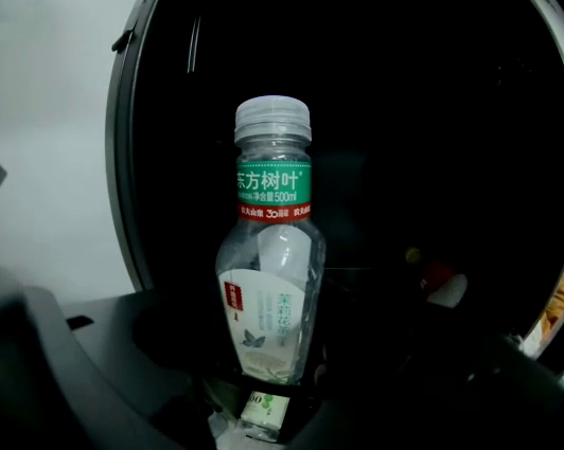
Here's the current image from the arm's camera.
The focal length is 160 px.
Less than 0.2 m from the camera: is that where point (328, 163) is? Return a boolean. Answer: false
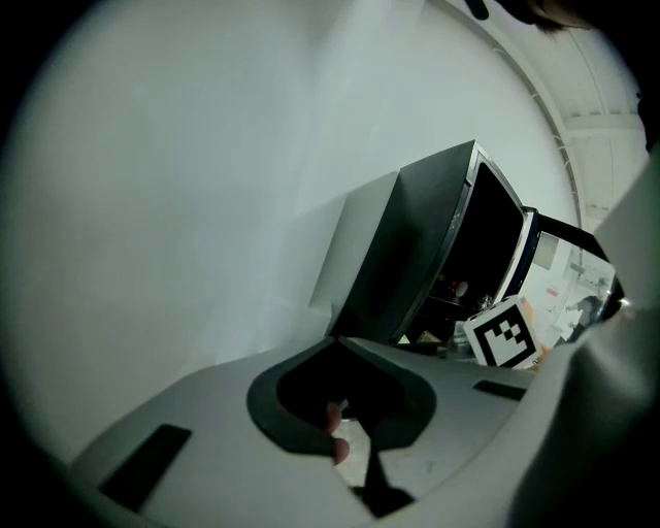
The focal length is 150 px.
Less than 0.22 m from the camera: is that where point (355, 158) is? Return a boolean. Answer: false
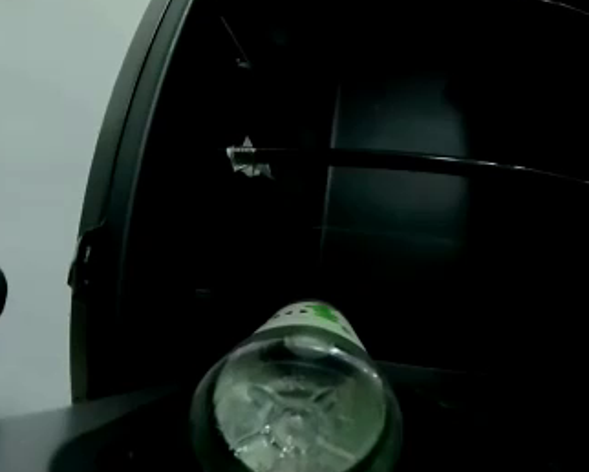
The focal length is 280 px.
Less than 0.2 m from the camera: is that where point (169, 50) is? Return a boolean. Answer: true
